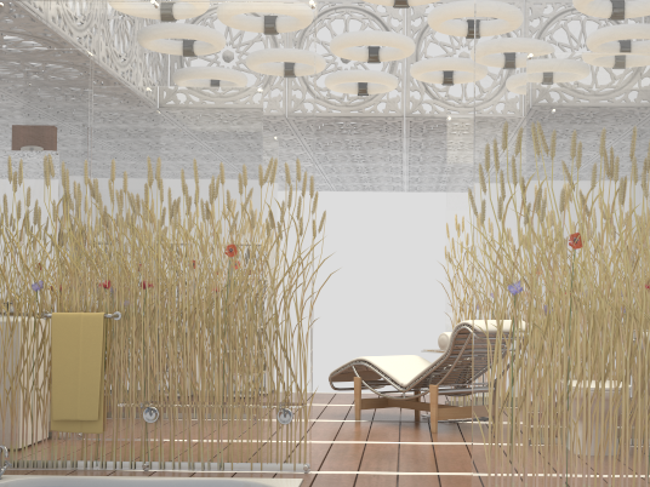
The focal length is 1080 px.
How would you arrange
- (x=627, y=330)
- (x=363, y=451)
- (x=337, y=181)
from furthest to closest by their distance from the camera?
(x=337, y=181), (x=363, y=451), (x=627, y=330)

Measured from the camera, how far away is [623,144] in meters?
4.57

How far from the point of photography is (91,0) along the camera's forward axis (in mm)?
6068

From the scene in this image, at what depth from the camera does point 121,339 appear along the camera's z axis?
5953mm

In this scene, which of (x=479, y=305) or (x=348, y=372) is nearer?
(x=479, y=305)

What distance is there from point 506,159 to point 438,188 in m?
13.1

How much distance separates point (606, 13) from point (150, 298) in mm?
2866

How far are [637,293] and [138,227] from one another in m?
2.78

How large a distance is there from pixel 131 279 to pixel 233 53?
136cm

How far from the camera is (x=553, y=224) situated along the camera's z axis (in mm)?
4571

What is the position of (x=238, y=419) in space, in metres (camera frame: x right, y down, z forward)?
(-0.47, 0.96, 5.88)

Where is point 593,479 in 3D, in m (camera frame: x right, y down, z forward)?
(1.14, 1.00, 4.50)

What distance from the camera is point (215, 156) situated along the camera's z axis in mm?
5971

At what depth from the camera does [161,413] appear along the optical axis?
592cm

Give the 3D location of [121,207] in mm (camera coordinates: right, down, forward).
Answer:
(-1113, -196, 5992)

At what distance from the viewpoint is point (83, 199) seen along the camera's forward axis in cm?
601

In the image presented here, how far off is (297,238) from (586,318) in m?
1.90

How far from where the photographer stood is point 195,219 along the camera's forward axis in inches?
235

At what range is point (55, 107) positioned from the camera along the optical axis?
6.05 metres

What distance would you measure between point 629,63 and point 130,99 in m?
2.79

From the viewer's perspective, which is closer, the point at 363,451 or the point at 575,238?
the point at 575,238

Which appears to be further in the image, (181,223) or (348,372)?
(348,372)

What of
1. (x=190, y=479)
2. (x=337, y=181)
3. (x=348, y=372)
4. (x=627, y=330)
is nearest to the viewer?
(x=627, y=330)
